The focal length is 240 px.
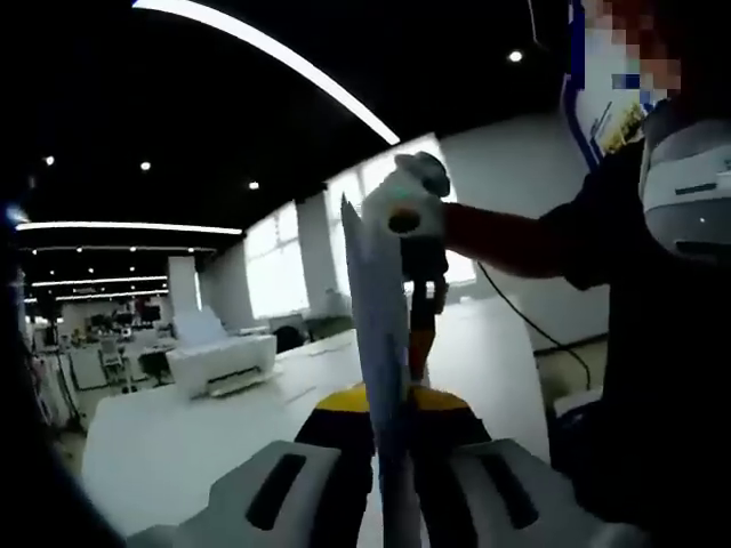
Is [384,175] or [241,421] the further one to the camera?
[384,175]

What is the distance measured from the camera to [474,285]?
2432mm

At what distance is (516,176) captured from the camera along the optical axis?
2183mm

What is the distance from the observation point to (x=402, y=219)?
8.04 inches

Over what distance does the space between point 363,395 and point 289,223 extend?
160.06 inches

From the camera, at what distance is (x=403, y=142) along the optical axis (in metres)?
2.789

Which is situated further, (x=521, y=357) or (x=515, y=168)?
(x=515, y=168)

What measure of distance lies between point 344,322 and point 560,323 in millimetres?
2361

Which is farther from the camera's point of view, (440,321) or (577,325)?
(577,325)

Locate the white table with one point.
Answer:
(171, 434)

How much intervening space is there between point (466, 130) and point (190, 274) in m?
6.199

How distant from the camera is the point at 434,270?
0.771ft

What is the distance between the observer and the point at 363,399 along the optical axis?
0.087 meters

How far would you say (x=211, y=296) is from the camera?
5288 mm

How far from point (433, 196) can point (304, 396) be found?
585 mm

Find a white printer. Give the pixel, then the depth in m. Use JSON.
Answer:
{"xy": [223, 360], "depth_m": 0.640}

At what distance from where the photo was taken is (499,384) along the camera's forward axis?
427 millimetres

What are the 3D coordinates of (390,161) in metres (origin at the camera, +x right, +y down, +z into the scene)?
(0.038, -1.459, 2.879)

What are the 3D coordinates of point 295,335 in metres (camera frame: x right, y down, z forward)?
(-0.944, 0.622, 2.301)
